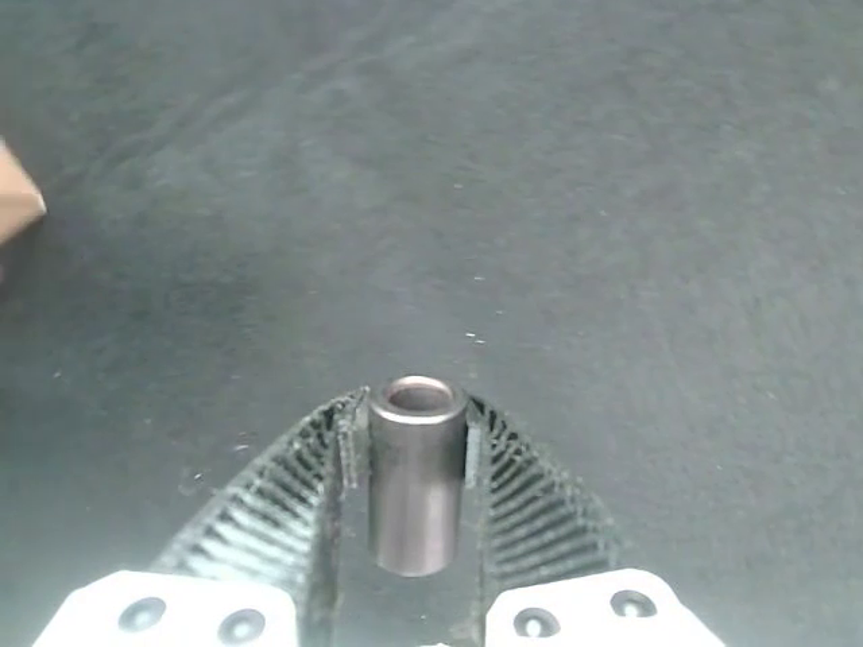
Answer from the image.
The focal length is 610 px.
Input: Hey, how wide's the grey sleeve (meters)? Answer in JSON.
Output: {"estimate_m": 0.019}
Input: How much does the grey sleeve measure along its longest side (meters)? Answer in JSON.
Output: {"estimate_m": 0.042}
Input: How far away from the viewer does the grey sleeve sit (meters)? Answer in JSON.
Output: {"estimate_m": 0.120}
